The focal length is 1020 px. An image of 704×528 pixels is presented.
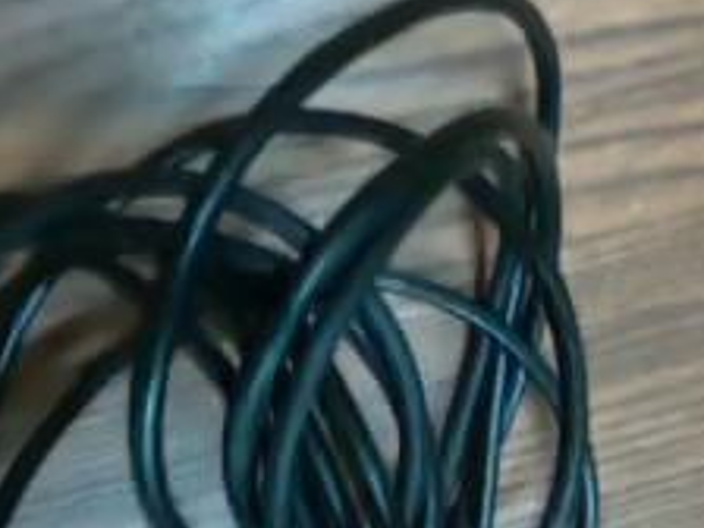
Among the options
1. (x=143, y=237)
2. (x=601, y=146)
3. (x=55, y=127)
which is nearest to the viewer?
(x=143, y=237)

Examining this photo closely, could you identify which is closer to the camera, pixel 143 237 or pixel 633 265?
pixel 143 237

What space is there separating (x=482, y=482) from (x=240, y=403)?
0.324ft

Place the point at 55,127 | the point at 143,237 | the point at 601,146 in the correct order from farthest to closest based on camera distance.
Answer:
the point at 601,146 > the point at 55,127 > the point at 143,237

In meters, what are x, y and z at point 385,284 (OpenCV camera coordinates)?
(0.006, 0.004, 0.206)

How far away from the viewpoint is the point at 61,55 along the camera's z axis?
0.187 meters

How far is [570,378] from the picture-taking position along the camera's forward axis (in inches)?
7.93

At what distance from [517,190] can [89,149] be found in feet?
0.269

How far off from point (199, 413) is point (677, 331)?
0.105 meters

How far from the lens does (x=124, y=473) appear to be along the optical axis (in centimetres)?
20.4

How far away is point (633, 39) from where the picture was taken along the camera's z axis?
0.214m

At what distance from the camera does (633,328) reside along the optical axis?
0.226 m

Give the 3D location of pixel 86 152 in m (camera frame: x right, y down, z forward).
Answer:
(-0.051, -0.021, 0.191)

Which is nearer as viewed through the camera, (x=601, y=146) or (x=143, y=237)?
(x=143, y=237)

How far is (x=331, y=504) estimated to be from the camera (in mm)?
137

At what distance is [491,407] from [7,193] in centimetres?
10.7

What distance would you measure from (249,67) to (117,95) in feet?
0.085

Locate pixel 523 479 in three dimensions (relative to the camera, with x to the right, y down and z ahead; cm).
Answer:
(3.7, 4.7, 22.6)

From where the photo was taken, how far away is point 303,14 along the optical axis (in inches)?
7.76

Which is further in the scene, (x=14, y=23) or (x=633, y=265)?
(x=633, y=265)

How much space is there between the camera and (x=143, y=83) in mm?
192

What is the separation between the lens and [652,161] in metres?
0.220

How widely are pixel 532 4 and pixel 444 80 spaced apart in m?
0.024
